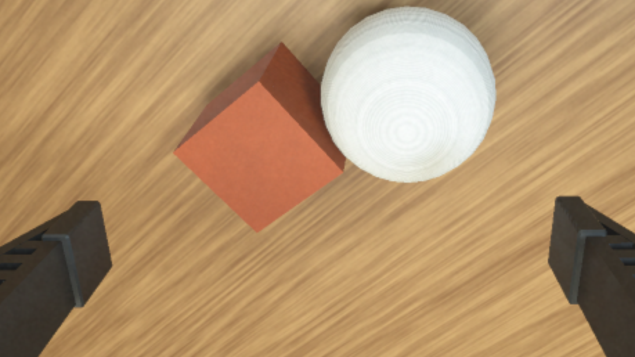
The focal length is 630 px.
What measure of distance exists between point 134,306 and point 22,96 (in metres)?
0.13

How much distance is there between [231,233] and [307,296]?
55 mm

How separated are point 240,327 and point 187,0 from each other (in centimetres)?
18.2

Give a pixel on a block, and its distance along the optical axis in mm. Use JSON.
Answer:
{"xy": [264, 140], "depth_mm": 244}

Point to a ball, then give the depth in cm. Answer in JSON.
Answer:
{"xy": [408, 94], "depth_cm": 21.0}

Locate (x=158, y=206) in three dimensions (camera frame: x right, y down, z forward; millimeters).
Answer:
(-80, 14, 325)

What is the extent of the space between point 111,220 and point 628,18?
26.1 cm

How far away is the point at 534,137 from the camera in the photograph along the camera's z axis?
280mm

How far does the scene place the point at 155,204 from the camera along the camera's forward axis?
0.33 m

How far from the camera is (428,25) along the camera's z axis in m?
0.22

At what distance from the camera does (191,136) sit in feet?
0.82

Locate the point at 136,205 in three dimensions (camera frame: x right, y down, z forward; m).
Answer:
(-0.092, 0.014, 0.326)

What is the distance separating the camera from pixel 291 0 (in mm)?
264

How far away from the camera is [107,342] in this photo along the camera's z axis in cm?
37.8

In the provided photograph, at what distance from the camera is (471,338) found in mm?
343

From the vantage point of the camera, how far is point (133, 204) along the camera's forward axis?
326 millimetres
